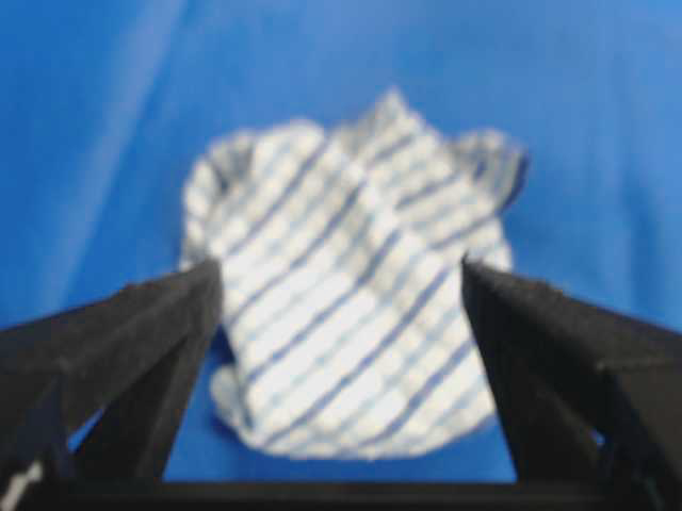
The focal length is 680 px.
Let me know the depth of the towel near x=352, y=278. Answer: 30.9 cm
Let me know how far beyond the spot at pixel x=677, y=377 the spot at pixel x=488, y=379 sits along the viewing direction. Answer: 5.5 cm
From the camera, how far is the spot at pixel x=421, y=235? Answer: 30.6 cm
